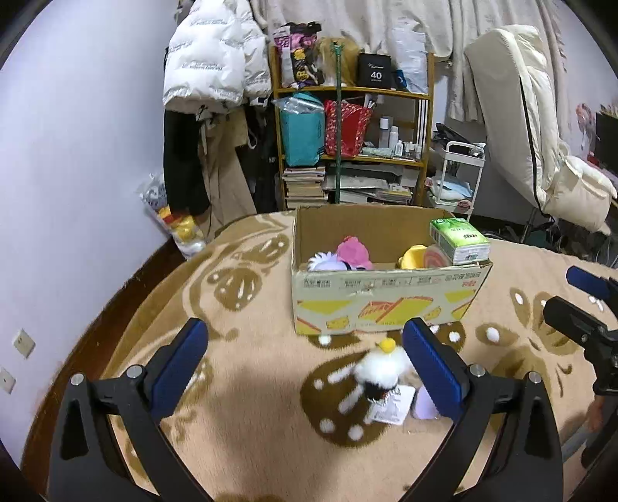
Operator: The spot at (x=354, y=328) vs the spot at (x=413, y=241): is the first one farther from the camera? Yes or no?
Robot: No
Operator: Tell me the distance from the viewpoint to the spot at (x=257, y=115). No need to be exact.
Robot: 106 centimetres
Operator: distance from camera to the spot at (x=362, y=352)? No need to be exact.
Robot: 27 centimetres
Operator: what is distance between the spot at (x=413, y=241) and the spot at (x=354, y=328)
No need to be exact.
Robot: 19 centimetres
